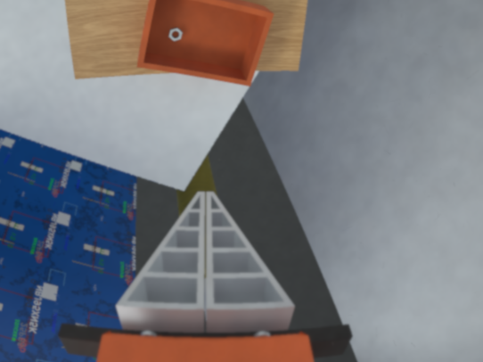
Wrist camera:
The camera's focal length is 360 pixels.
Operator: What is the distance between the camera and the tray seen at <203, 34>?
Robot: Roughly 37.8 centimeters.
Operator: Next target the nut: what gripper-frame move gets the fingertips there?
Robot: The nut is 3.3 centimeters left, 4.4 centimeters up and 23.9 centimeters forward.
Operator: How much up or down, in gripper terms, separates the jaws' aim from point <481, 241>?
Robot: Point <481, 241> is 13.5 centimeters down.
